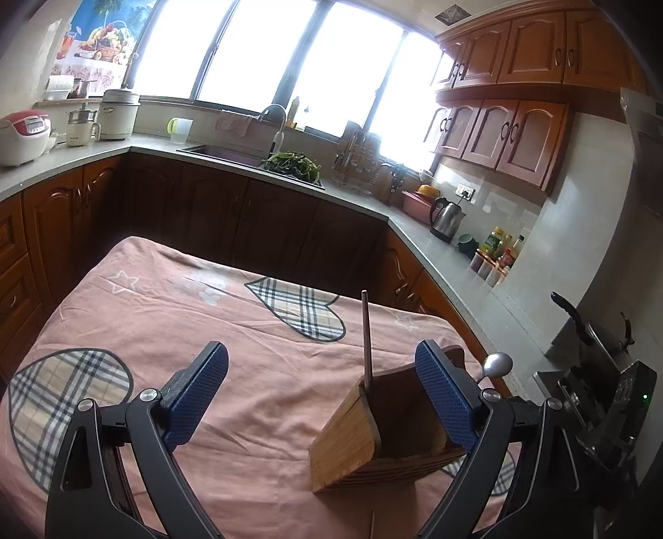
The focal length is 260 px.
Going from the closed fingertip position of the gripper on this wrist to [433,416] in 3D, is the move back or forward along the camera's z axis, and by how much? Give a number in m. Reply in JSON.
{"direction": "forward", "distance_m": 0.047}

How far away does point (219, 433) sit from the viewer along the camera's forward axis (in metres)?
0.218

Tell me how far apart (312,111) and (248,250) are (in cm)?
113.9

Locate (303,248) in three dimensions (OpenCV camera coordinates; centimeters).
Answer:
(-7.8, -12.4, 132.1)

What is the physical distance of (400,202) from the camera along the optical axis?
1648 mm

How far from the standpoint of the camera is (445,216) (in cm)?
131.0

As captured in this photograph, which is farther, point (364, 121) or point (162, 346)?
point (364, 121)

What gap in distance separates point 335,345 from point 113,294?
14.67 inches

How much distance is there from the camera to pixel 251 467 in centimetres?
20.0

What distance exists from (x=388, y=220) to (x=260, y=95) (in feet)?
4.331

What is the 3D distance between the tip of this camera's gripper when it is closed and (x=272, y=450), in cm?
19.3

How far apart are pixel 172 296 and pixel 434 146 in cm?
169.6

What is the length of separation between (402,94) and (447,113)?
0.485 metres

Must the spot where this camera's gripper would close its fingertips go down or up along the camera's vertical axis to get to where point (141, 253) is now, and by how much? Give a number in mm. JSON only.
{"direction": "up", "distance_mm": 70}

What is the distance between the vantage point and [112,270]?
333 mm

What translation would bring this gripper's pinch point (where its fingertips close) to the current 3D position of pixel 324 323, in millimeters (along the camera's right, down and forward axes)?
(10, 56, 320)

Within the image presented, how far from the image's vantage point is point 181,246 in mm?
1245

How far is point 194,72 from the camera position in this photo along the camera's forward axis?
4.338ft

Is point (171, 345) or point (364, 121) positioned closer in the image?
point (171, 345)

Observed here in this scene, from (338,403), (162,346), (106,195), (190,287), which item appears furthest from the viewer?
(106,195)

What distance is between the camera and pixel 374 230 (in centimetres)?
128.1

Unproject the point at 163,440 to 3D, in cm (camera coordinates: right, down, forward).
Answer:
(-4.7, 5.1, 5.5)

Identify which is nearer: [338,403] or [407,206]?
[338,403]

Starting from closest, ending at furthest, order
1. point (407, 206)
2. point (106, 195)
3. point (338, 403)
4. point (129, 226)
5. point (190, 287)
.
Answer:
1. point (338, 403)
2. point (190, 287)
3. point (106, 195)
4. point (129, 226)
5. point (407, 206)

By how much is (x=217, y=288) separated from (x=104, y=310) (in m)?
0.203

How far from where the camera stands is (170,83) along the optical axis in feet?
4.355

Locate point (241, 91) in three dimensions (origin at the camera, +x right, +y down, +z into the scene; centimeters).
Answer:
(-56.8, -132.5, 148.0)
